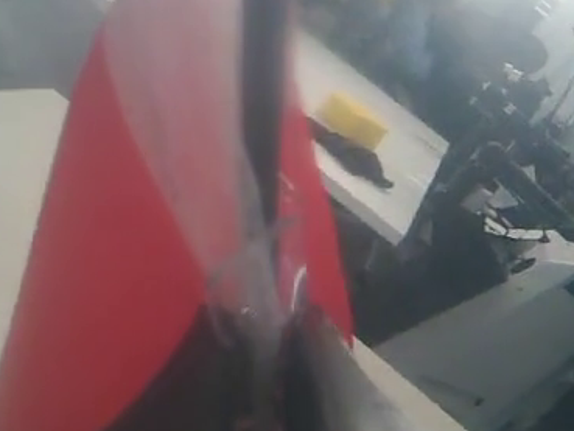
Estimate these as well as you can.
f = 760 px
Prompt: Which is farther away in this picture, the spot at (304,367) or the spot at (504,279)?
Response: the spot at (504,279)

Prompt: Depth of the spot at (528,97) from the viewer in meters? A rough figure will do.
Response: 1.7 meters

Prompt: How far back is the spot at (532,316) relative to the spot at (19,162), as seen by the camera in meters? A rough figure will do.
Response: 1.1 meters

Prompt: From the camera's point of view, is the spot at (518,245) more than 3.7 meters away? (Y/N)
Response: N

